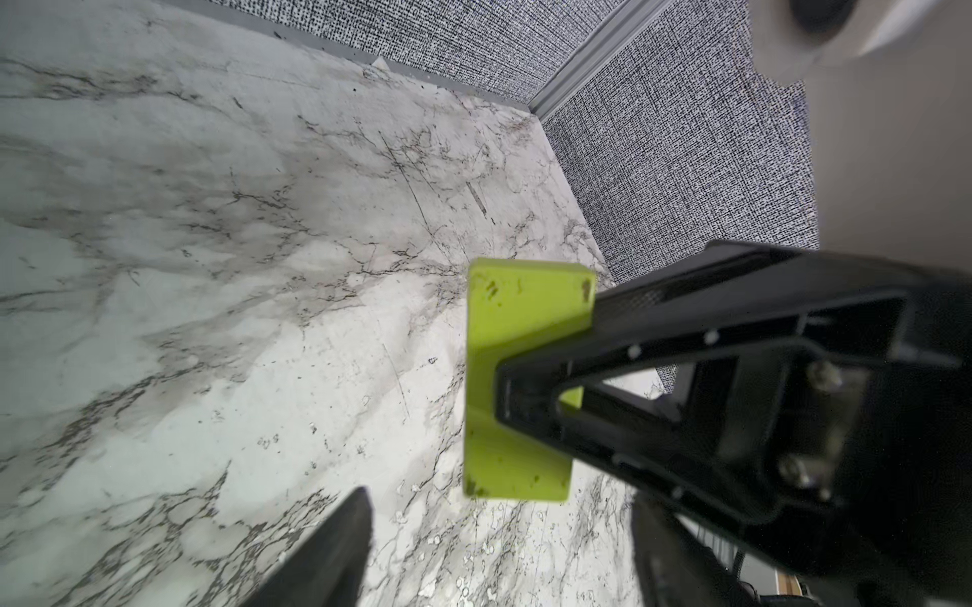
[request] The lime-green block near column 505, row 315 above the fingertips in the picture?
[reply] yes
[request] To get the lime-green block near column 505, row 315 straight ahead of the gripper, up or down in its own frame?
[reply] up
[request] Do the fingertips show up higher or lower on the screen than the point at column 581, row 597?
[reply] higher
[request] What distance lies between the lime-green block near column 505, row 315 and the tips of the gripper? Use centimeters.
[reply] 5.1 centimeters
